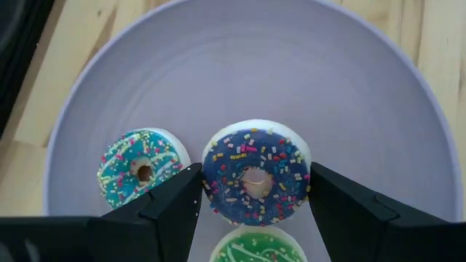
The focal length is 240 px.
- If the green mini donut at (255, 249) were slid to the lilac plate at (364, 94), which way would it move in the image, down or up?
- Up.
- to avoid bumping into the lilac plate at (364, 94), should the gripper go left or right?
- Left.
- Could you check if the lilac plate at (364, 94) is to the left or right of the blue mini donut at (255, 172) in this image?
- Right.
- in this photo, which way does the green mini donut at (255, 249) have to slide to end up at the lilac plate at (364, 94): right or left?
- Right.
